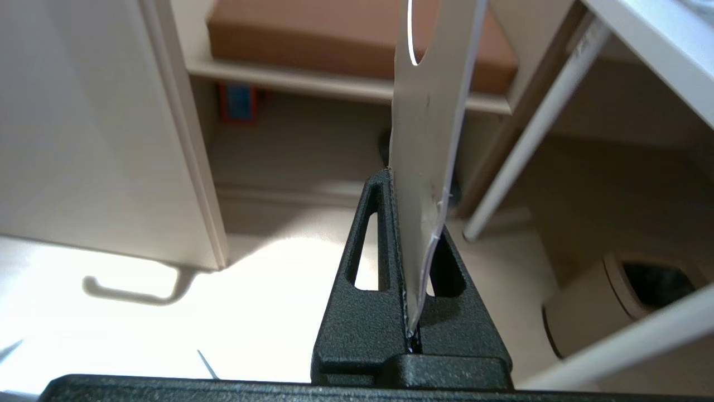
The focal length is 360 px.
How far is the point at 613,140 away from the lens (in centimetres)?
148.7

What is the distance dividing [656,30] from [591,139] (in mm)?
1154

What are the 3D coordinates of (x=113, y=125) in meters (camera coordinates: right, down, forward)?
(-0.390, -0.127, 0.567)

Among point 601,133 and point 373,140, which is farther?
point 601,133

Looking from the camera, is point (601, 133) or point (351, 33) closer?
point (351, 33)

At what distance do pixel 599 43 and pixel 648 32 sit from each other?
0.156 m

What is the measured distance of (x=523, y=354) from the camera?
933 mm

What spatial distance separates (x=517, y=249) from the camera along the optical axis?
3.628 ft

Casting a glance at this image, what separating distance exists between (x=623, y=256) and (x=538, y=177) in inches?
21.65

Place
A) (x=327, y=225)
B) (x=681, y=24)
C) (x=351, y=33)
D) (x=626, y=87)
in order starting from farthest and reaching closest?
(x=626, y=87) → (x=327, y=225) → (x=351, y=33) → (x=681, y=24)

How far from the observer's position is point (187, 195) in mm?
689

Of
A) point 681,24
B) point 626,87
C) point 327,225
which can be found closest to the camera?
point 681,24

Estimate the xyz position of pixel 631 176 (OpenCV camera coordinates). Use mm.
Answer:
(1061, -112, 1380)

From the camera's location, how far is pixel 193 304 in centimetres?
87.4

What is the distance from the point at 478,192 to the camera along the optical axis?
3.403 feet

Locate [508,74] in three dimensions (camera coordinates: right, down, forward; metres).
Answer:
(0.342, -0.297, 0.814)

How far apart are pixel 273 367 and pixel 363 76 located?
2.275ft

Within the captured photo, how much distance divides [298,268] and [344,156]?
39.3 cm

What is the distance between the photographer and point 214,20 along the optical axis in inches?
28.72

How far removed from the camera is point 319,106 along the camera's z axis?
1.246m

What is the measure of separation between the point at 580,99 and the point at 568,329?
3.075 feet

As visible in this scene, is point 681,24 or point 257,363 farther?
point 257,363

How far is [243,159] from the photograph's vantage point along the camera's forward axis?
3.599 ft
